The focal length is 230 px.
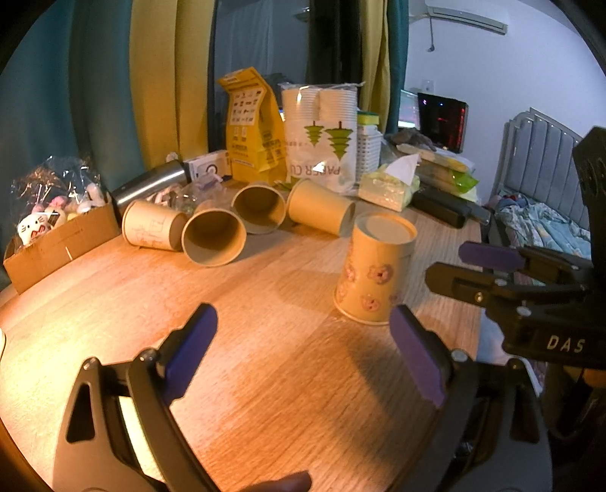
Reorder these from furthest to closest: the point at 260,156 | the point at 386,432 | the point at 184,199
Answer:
the point at 260,156 > the point at 184,199 > the point at 386,432

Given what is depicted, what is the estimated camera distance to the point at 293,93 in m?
0.37

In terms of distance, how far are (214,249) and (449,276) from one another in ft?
0.87

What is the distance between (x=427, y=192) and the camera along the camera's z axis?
40.0cm

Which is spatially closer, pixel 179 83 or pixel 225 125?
pixel 179 83

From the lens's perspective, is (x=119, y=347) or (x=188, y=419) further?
(x=119, y=347)

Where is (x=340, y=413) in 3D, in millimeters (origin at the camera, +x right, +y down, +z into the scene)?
(27, 117, 128)

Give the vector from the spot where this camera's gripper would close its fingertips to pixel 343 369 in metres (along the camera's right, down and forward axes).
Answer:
(0.032, 0.062, 0.028)

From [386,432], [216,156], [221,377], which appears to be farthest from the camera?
[216,156]

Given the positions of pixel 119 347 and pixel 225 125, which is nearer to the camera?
pixel 119 347

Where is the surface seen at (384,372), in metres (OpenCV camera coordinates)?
(0.065, 0.101, 0.154)

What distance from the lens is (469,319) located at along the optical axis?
18.9 cm

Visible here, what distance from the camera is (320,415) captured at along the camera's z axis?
0.13 m

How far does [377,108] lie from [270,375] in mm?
1265

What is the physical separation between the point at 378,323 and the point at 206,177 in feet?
1.14

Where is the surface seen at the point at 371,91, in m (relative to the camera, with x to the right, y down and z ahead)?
(0.363, -0.801, 0.984)

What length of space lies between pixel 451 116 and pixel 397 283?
200.3cm

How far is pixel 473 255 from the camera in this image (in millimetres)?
151

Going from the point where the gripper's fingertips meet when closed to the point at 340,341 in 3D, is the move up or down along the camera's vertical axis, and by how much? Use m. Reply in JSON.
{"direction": "down", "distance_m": 0.047}

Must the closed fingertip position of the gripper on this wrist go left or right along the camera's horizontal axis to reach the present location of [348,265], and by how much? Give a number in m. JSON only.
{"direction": "right", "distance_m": 0.039}

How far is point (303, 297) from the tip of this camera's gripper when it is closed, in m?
0.10

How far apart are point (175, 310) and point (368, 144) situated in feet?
1.49

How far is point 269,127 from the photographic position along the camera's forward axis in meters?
0.44

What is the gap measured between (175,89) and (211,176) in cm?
21.9

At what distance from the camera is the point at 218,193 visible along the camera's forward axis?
358 mm

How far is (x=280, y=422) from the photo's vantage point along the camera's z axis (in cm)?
12.2

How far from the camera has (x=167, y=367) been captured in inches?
2.54
